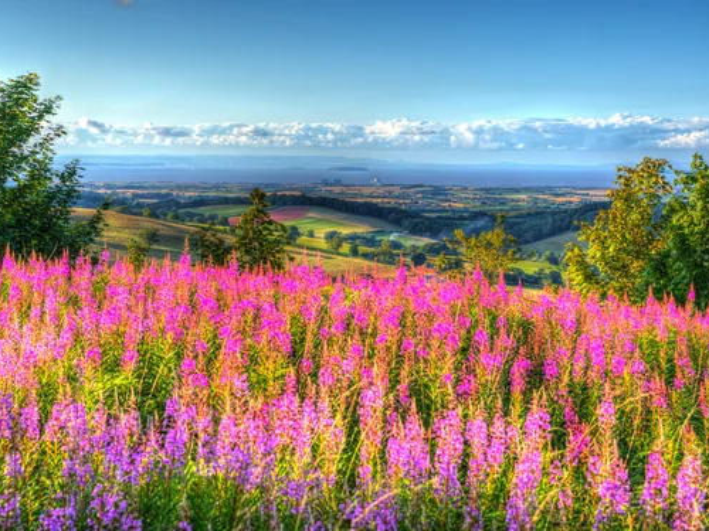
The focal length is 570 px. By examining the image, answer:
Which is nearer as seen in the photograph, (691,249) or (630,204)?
(691,249)

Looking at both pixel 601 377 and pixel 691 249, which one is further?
pixel 691 249

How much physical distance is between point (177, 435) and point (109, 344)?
3732mm

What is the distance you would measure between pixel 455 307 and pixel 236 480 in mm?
7116

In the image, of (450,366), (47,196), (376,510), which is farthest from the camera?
(47,196)

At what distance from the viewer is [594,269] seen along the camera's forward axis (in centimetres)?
3917

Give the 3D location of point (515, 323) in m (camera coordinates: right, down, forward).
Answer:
(2.71, 0.98, 9.53)

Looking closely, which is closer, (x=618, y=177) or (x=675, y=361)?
(x=675, y=361)

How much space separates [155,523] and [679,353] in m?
8.04

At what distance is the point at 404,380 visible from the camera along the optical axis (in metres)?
6.38

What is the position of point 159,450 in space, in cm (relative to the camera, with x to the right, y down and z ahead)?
(-135, 129, 400)

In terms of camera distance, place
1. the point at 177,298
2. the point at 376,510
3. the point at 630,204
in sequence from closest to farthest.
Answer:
1. the point at 376,510
2. the point at 177,298
3. the point at 630,204

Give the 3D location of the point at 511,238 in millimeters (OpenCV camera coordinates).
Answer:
(10030, -1722, 36215)

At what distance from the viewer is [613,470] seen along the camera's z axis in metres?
3.86

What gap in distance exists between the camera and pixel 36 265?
11.9 meters

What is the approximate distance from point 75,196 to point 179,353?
21.9m

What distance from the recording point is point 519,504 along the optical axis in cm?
337

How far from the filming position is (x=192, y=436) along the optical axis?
449 cm

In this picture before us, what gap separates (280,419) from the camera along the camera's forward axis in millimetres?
4472

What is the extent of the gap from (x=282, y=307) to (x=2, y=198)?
20453 mm

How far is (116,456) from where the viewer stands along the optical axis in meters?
3.80

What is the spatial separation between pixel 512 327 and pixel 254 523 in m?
6.92

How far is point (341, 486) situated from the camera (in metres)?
4.58
